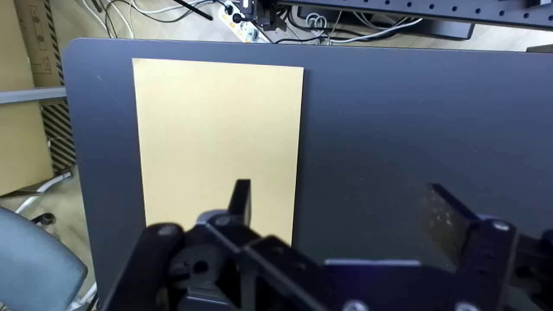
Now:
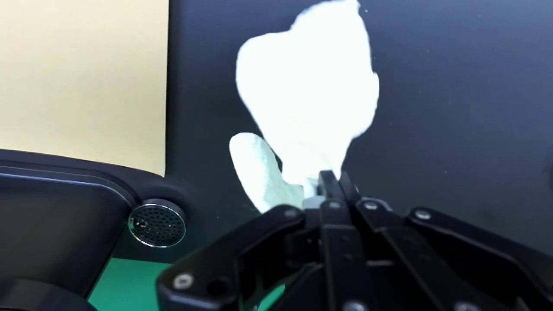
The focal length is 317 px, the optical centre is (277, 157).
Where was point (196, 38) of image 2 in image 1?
[311, 208]
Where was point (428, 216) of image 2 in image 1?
on the gripper
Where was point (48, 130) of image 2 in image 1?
hidden
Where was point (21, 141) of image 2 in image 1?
hidden
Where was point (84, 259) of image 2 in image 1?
out of view
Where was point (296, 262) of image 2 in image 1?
on the gripper
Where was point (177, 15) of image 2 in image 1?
[299, 195]
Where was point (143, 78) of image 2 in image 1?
[275, 234]
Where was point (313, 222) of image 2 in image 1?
on the gripper
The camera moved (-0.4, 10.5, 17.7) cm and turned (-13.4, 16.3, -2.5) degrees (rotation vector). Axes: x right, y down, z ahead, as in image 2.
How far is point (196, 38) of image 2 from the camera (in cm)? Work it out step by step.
Same point in image 1: (311, 208)
Lens distortion: small
Without the rotation = (311, 208) rotated by (13.4, -16.3, 2.5) degrees = (219, 132)
Shift in y = 132 - 38 = 94 px
Pixels from centre = 132 - 157 = -25 px
Depth = (focal length * move down - pixels from centre * move ahead) / shift = (317 * 10.5 - (-25) * 17.7) / 94 = (3328.5 - (-442.5)) / 94 = 3771 / 94 = 40.1 cm
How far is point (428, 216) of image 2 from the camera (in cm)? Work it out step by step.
Same point in image 1: it moves with the camera, so can't triangulate
Depth by eye: about 11.9 cm
